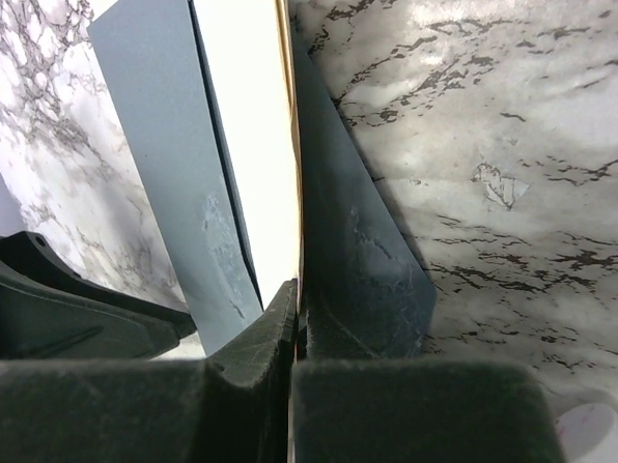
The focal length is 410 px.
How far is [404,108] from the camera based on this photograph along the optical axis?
3.88 inches

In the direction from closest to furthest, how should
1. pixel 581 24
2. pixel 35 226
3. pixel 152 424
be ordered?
1. pixel 152 424
2. pixel 581 24
3. pixel 35 226

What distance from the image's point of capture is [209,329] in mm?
236

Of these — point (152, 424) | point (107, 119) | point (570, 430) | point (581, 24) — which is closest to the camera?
point (152, 424)

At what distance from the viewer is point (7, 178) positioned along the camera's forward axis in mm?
504

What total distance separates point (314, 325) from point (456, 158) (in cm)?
5.2

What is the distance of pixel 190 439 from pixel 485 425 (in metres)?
0.024

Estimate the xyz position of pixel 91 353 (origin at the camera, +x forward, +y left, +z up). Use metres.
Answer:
(0.196, 0.105, -0.059)

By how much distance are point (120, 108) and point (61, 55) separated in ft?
0.216

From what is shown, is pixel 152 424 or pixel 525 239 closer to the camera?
pixel 152 424

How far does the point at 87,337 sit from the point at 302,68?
164mm

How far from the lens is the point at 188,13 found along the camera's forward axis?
14.0 cm

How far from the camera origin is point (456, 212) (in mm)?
99

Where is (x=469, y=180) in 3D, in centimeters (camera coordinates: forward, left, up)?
(9.4, -3.8, 1.2)

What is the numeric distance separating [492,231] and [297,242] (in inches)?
2.66

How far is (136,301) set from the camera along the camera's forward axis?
0.792 ft

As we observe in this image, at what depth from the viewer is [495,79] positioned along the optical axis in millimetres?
82

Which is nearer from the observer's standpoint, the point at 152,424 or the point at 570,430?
the point at 152,424

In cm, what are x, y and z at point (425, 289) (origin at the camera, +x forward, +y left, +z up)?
(11.4, -3.3, -1.7)

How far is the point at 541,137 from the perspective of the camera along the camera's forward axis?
80 millimetres

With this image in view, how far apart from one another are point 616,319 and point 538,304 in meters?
0.015

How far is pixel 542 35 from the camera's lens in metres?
0.073

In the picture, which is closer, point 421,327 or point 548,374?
point 548,374
